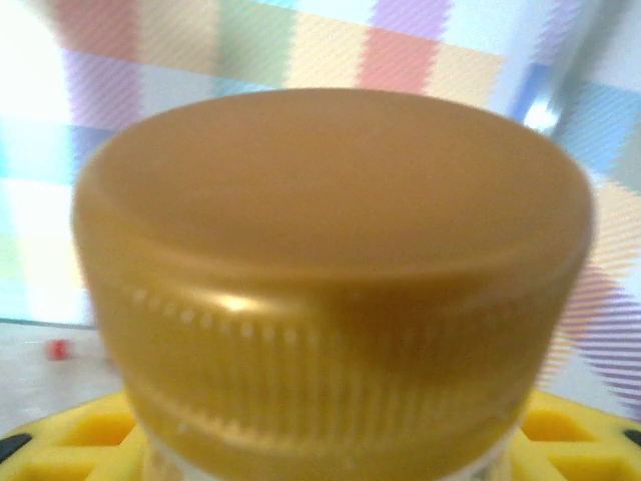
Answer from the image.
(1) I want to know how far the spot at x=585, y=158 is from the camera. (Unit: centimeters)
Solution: 46.7 cm
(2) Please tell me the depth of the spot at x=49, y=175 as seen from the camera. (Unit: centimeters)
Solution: 52.4 cm
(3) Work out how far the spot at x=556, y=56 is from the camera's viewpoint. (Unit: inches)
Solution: 19.2 in
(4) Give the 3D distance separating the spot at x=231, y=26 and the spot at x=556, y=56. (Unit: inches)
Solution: 15.8 in
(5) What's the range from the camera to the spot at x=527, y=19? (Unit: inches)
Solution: 18.7 in
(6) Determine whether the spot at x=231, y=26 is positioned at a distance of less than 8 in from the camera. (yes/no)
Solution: no
